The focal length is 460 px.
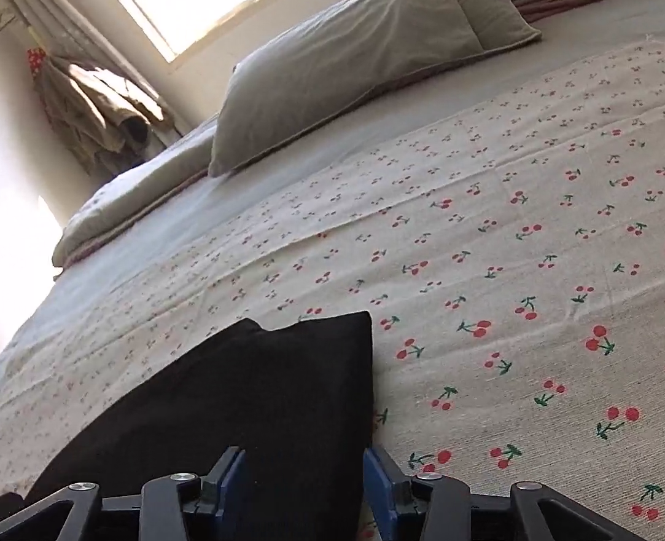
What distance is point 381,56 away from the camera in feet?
2.310

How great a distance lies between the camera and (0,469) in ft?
1.297

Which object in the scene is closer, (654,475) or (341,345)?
(654,475)

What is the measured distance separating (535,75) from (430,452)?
18.86 inches

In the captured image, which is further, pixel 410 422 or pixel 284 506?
pixel 410 422

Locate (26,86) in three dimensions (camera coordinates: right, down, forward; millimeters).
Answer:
(-1617, -1087, 1953)

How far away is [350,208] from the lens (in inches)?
16.34

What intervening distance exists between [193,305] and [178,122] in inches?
87.09

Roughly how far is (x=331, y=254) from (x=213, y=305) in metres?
0.121

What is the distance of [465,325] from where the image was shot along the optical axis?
221 mm

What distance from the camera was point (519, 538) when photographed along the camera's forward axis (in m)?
0.067

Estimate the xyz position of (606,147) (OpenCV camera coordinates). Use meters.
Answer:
(0.199, -0.098, 0.285)

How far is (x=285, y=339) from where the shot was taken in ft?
0.783

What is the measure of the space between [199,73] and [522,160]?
90.06 inches

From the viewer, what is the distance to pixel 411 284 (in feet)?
0.915

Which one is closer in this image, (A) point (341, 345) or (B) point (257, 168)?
(A) point (341, 345)

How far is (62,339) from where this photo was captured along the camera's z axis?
0.644 meters

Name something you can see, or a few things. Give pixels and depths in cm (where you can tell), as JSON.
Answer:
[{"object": "pants", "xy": [268, 408]}, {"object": "sheet", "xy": [581, 267], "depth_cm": 21.2}]
